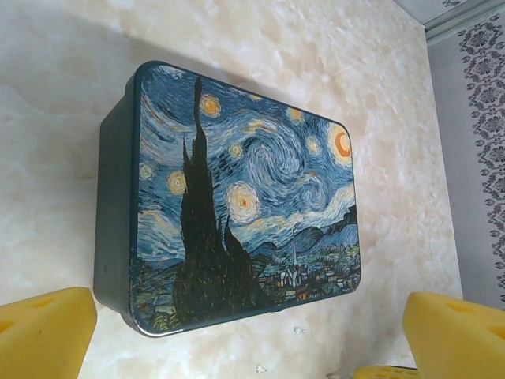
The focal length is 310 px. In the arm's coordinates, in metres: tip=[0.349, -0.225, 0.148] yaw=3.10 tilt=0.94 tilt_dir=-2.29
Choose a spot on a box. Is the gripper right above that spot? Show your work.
Box: at (237, 197)
Going straight down, the gripper lands at: (163, 291)
Offset right in the picture ≈ 0.039 m
Offset up in the picture ≈ 0.048 m
Picture right, in the arm's axes = (cos(yaw), sin(yaw)) = (cos(3.10), sin(3.10)) = (-0.999, 0.042)
Picture up, in the arm's axes = (-sin(yaw), cos(yaw)) = (-0.042, -0.999)
Move = offset right × picture right + offset up × picture up = 0.039 × (-0.999, 0.042) + 0.048 × (-0.042, -0.999) = (-0.041, -0.046) m
Goal = tip + move = (0.349, -0.225) + (-0.041, -0.046) = (0.308, -0.271) m
Length of the move = √((-0.041)² + (-0.046)²) = 0.062 m
Lined up (within 0.02 m)? 0.062 ≥ 0.02, so no
